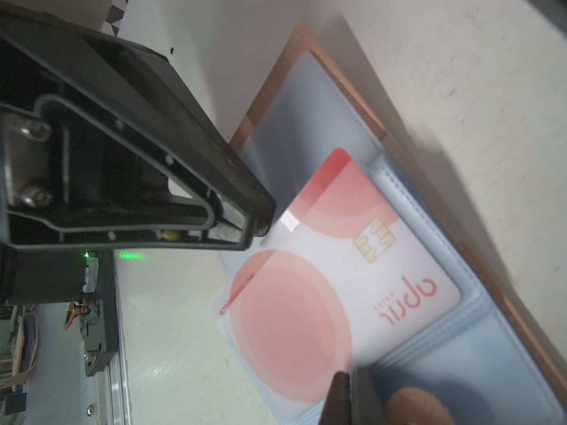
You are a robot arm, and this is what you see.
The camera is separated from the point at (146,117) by 4.1 inches.
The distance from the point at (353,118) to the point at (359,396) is 3.2 inches.
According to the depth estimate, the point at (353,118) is 3.9 inches from the camera.
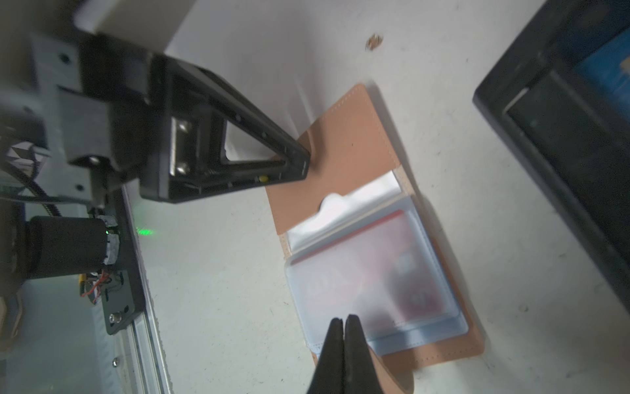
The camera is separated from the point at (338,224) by 5.9 inches.
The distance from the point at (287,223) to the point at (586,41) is 6.6 inches.
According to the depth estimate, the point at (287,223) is 6.6 inches from the camera.
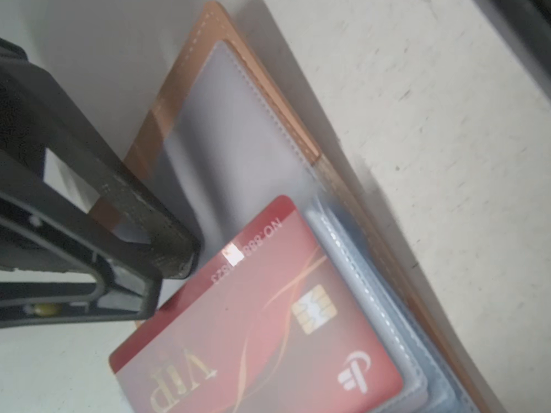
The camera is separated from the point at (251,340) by 4.1 inches.
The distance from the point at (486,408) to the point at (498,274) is 1.2 inches.
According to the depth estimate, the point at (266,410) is 4.0 inches from the camera.
